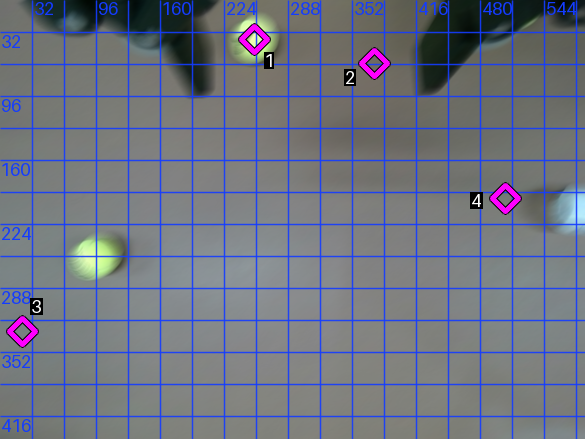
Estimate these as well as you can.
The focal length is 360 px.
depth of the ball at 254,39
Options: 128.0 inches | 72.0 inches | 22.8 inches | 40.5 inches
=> 22.8 inches
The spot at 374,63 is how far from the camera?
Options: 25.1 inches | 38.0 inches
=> 25.1 inches
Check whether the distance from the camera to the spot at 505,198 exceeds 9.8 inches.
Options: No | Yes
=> Yes
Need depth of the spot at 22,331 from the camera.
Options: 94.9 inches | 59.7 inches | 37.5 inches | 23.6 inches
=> 23.6 inches
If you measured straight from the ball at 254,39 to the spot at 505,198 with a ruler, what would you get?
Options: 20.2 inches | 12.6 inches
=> 20.2 inches
